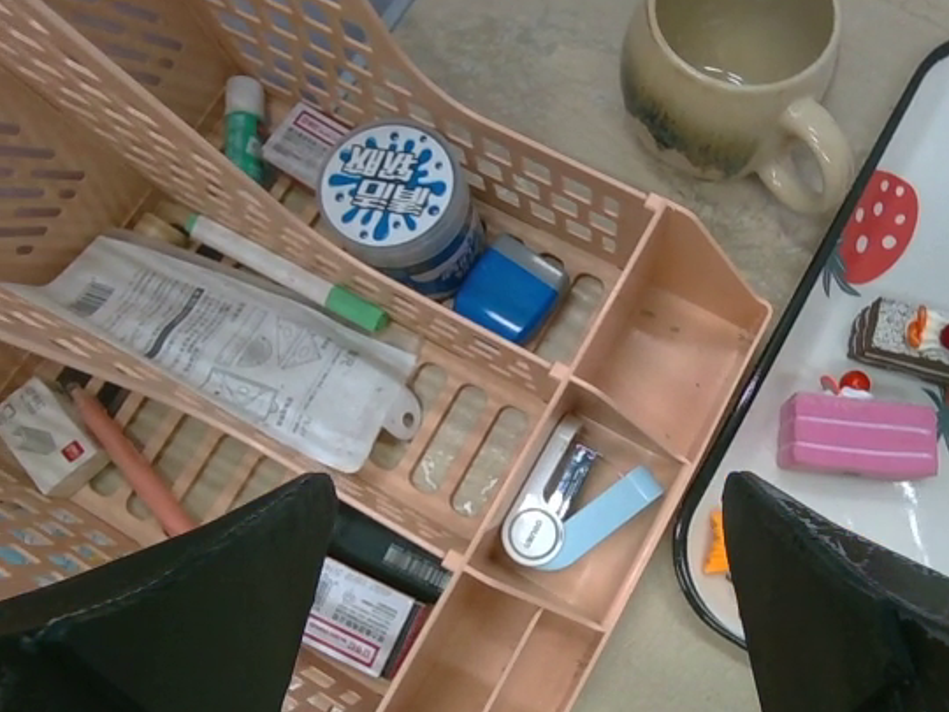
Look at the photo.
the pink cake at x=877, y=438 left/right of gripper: right
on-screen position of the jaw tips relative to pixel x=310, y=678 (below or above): above
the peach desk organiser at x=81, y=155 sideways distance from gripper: left: 217 millimetres
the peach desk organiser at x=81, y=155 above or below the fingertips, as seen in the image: above
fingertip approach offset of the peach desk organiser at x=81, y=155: 209 millimetres
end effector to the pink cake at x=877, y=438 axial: 104 millimetres
